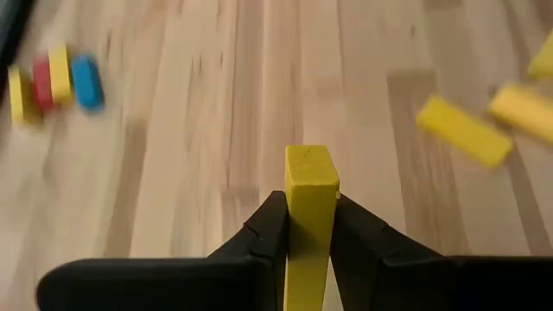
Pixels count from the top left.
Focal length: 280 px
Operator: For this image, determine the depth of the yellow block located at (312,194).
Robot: 8.5 cm
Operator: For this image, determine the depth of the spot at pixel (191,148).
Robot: 29.9 cm
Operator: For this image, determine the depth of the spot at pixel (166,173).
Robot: 29.5 cm
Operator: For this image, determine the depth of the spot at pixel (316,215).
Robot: 8.7 cm
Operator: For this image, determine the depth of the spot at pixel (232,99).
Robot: 30.9 cm
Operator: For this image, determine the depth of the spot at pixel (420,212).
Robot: 24.1 cm
